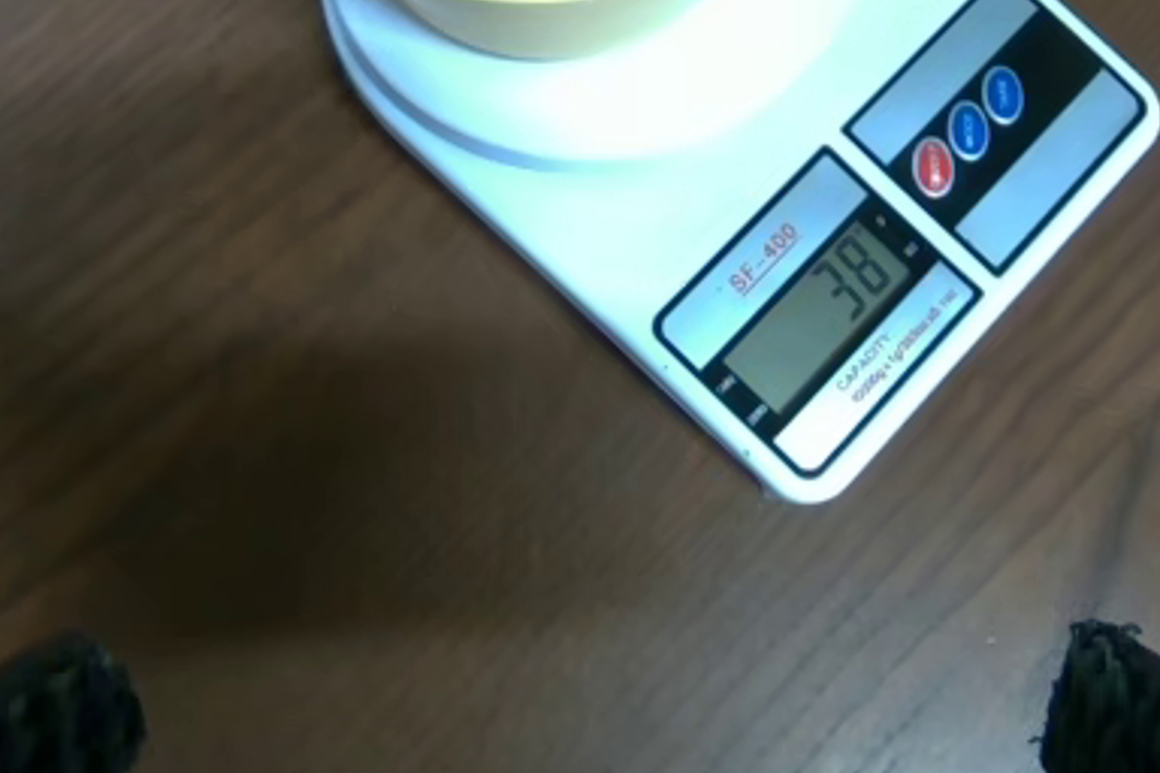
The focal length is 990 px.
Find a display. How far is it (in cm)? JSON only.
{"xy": [841, 297], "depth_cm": 24.6}
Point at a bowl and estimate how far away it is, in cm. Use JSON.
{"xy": [478, 25], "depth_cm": 21.3}
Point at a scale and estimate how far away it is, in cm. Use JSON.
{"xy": [792, 182], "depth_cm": 25.2}
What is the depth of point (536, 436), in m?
0.253
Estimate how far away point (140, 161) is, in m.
0.274
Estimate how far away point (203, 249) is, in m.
0.267
